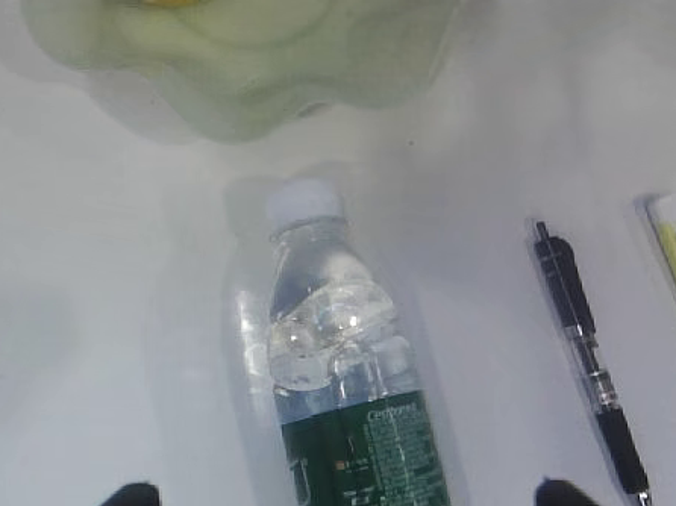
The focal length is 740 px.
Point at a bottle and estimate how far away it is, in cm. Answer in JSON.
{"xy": [364, 461], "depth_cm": 27.4}
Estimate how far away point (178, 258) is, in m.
0.334
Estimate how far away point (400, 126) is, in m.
0.357
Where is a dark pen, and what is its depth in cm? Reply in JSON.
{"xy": [555, 256], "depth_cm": 34.8}
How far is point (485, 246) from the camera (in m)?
0.354
